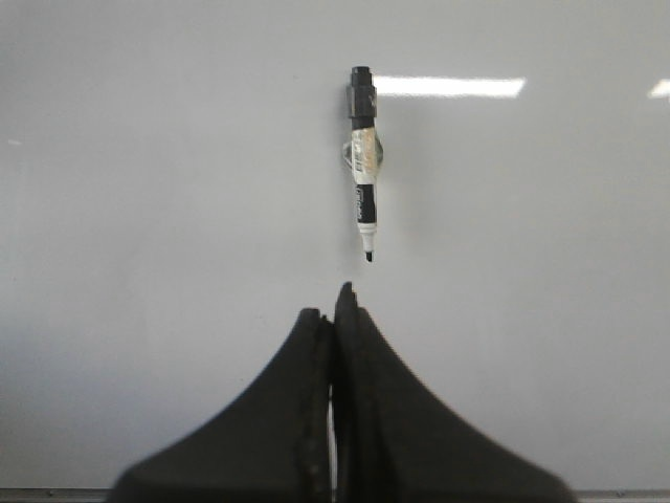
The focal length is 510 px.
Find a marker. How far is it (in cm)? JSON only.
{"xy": [361, 93], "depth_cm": 34.8}
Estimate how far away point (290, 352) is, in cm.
10.0
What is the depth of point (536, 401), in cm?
42.3
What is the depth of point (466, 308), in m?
0.40
